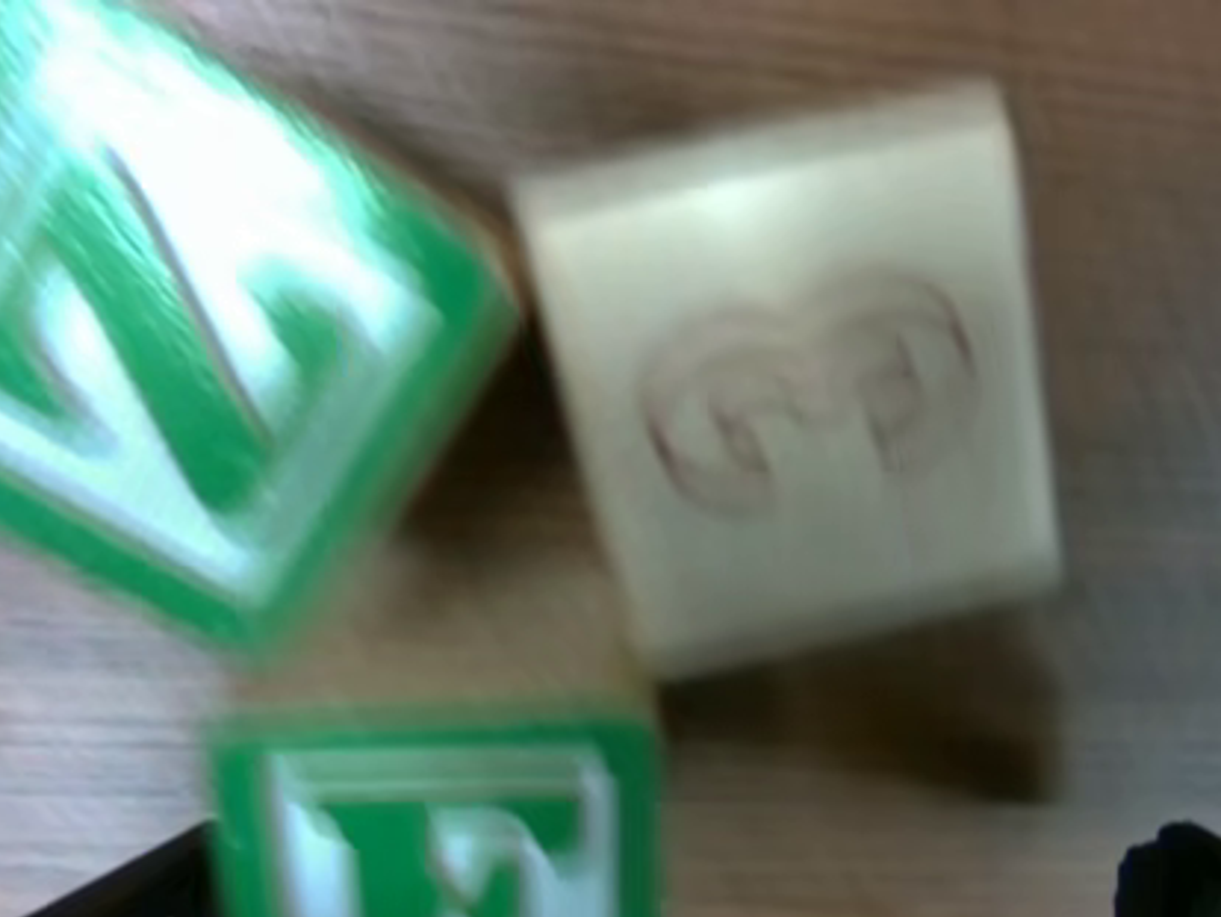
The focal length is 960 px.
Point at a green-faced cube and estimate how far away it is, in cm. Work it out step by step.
Pixel: (166, 319)
Opposite edges: (23, 539), (279, 101)
Apparent span = sqrt((279 - 23)**2 + (539 - 101)**2) = 507 px
Actual span ~ 3.0 cm
Distance = focal length * actual span / apparent span = 960 * 3.0 / 507 = 5.7 cm
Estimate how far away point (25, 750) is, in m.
0.092
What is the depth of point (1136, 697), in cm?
10.3
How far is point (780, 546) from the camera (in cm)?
6.1
